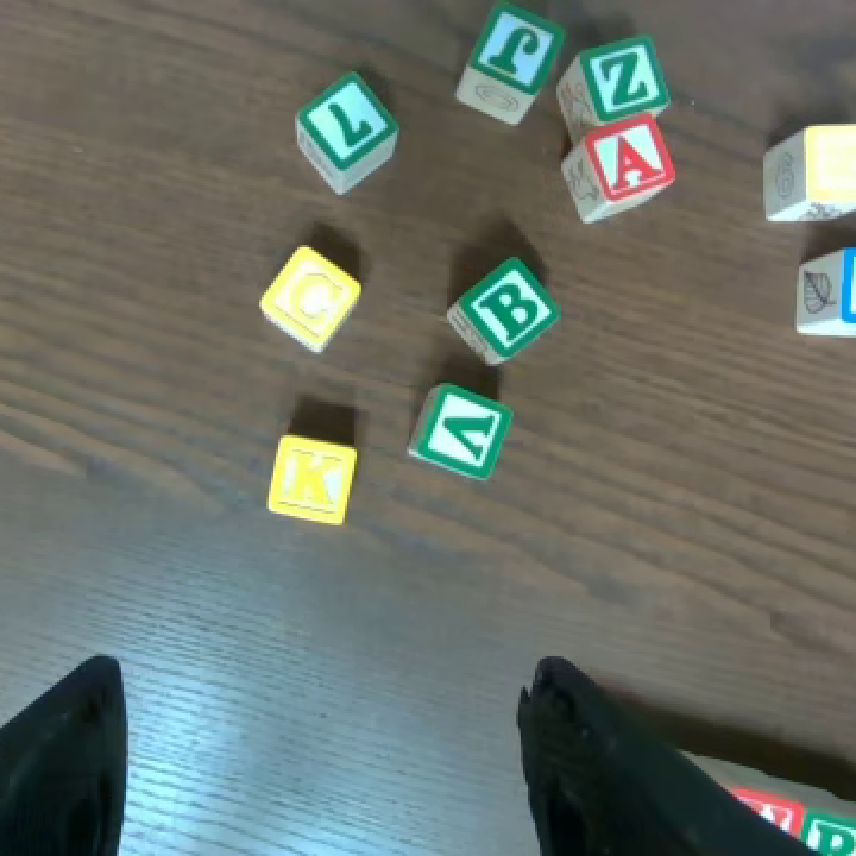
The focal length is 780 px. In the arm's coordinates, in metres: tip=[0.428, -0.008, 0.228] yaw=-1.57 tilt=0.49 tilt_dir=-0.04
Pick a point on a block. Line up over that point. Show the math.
Block: at (823, 167)
Spot straight below the gripper: (305, 525)
Gap right in the picture ≈ 0.202 m
Gap up in the picture ≈ 0.144 m
Picture right, in the arm's axes = (cos(yaw), sin(yaw)) = (cos(-1.57), sin(-1.57)) = (0.001, -1.000)
Picture up, in the arm's axes = (-sin(yaw), cos(yaw)) = (1.000, 0.001)
Move = gap right × picture right + gap up × picture up = 0.202 × (0.001, -1.000) + 0.144 × (1.000, 0.001) = (0.144, -0.202) m
Goal = tip + move = (0.428, -0.008) + (0.144, -0.202) = (0.572, -0.210) m
Distance to move = √(0.144² + (-0.202)²) = 0.248 m
Lined up to begin with (within 0.02 m)? 0.248 ≥ 0.02, so no
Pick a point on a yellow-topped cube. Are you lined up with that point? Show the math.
Yellow-topped cube: at (310, 296)
Spot straight below the gripper: (305, 525)
Gap right in the picture ≈ 0.001 m
Gap up in the picture ≈ 0.092 m
Picture right, in the arm's axes = (cos(yaw), sin(yaw)) = (cos(-1.57), sin(-1.57)) = (0.001, -1.000)
Picture up, in the arm's axes = (-sin(yaw), cos(yaw)) = (1.000, 0.001)
Move = gap right × picture right + gap up × picture up = 0.001 × (0.001, -1.000) + 0.092 × (1.000, 0.001) = (0.092, -0.001) m
Goal = tip + move = (0.428, -0.008) + (0.092, -0.001) = (0.520, -0.009) m
Distance to move = √(0.092² + (-0.001)²) = 0.092 m
Lined up (within 0.02 m)? 0.092 ≥ 0.02, so no
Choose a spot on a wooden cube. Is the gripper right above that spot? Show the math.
Wooden cube: at (507, 72)
Spot straight below the gripper: (305, 525)
Gap right in the picture ≈ 0.078 m
Gap up in the picture ≈ 0.180 m
Picture right, in the arm's axes = (cos(yaw), sin(yaw)) = (cos(-1.57), sin(-1.57)) = (0.001, -1.000)
Picture up, in the arm's axes = (-sin(yaw), cos(yaw)) = (1.000, 0.001)
Move = gap right × picture right + gap up × picture up = 0.078 × (0.001, -1.000) + 0.180 × (1.000, 0.001) = (0.180, -0.078) m
Goal = tip + move = (0.428, -0.008) + (0.180, -0.078) = (0.608, -0.086) m
Distance to move = √(0.180² + (-0.078)²) = 0.196 m
Lined up (within 0.02 m)? 0.196 ≥ 0.02, so no
